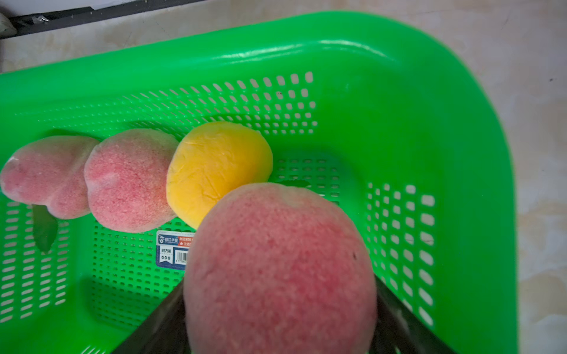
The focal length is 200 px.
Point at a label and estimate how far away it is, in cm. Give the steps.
Position in the image: (172, 249)
Opposite edges: (172, 268), (175, 231)
Size in the image = √((175 − 172)² + (268 − 231)²) = 37 px
Physical size ≈ 3.6 cm
Depth = focal length × physical size / size in the image = 200 × 3.6 / 37 = 19.5 cm
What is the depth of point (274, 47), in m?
0.088
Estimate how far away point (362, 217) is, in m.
0.156
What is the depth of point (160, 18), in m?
0.225
